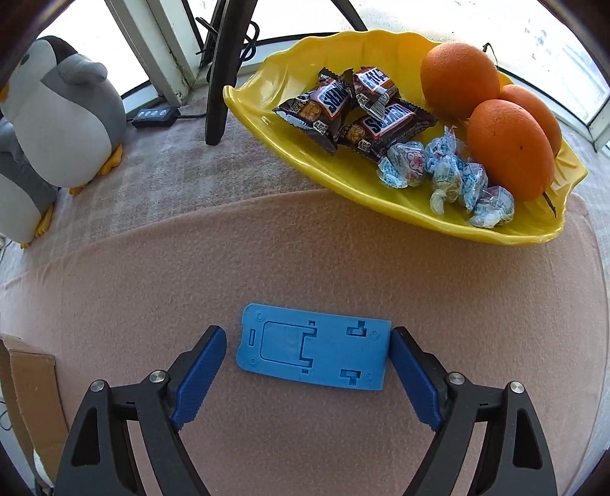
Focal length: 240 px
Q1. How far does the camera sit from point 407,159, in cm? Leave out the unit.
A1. 11.6

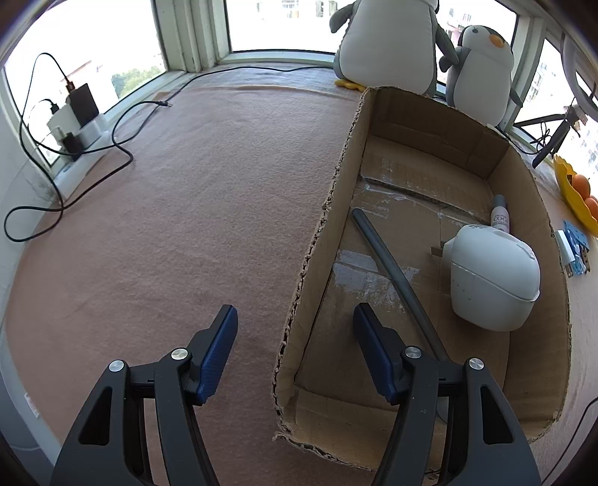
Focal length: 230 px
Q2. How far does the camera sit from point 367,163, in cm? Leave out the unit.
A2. 18.8

